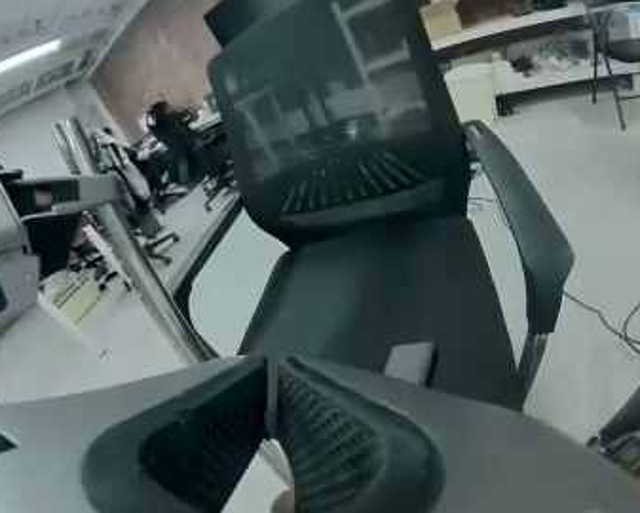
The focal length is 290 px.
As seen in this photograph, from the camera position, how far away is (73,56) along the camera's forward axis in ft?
9.304

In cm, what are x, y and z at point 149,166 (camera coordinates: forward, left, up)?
(343.2, 237.7, 123.4)

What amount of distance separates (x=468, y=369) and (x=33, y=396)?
285.3 cm

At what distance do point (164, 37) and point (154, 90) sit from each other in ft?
3.073

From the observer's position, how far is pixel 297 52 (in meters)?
0.521

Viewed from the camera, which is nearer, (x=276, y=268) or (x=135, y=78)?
(x=276, y=268)

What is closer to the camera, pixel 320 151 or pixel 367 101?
pixel 367 101

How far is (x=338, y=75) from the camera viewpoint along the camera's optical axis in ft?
1.696

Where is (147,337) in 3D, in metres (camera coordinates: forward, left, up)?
(1.610, 1.071, -0.543)

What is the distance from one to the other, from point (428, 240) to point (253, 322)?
16.44 inches

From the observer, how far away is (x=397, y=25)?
1.405 ft

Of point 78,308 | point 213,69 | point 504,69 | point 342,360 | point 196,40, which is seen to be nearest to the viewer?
point 342,360

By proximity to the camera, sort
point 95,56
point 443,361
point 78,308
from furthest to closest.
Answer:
point 95,56 > point 78,308 > point 443,361

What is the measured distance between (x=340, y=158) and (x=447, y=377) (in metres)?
0.449

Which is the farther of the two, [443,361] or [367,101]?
[367,101]

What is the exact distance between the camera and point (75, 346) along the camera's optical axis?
1836 mm

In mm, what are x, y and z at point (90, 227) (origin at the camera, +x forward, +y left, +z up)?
(1519, 1500, 157)

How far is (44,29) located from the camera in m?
1.948

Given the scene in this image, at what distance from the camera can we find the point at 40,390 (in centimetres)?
154.7

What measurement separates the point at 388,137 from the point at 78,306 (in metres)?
2.930

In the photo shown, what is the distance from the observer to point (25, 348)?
218.3 cm

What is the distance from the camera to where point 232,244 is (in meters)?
2.111

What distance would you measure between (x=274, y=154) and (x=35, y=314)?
14.745 feet
